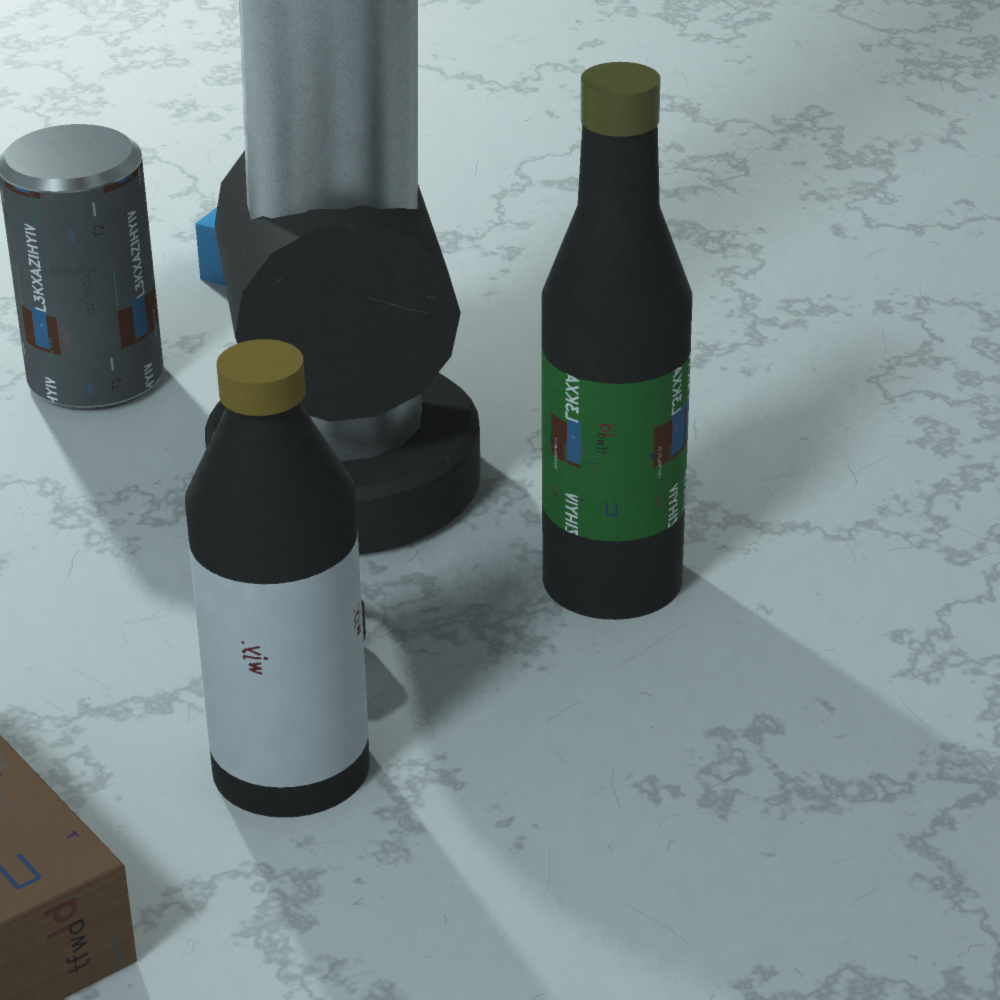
Q: Give me the difference in range between the can at pixel column 82, row 265 and the bottle at pixel column 277, row 595, the first being farther. In m, please.
A: 0.255
Q: Give me the depth of the spot at pixel column 536, row 423. In m, please.
A: 1.154
Q: What's the distance to the spot at pixel column 905, row 938 from the camera position, in m?
A: 0.866
Q: Does the spot at pixel column 0, row 231 sit beyond the 0.6 meters mark from the camera? Write 1 for yes and 0 for no.
A: 1
Q: Guess how far the spot at pixel column 338, row 754 is from the lens. In m, please.
A: 0.917
Q: please estimate depth for the spot at pixel column 221, row 283
In m, please.
A: 1.270
